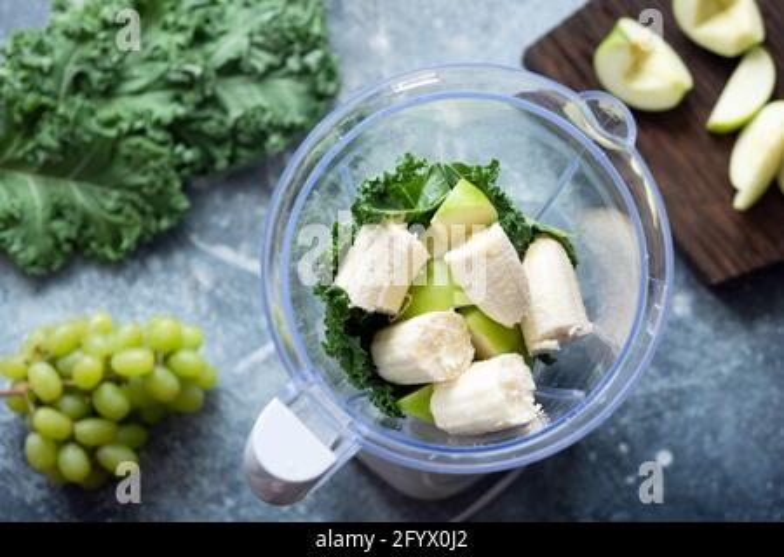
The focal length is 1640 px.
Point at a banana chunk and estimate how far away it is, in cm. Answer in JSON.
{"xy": [551, 298], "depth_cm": 71.7}
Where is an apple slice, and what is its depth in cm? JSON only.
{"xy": [642, 68], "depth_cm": 85.5}
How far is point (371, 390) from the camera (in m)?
0.739
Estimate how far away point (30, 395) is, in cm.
80.1
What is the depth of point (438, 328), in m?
0.704
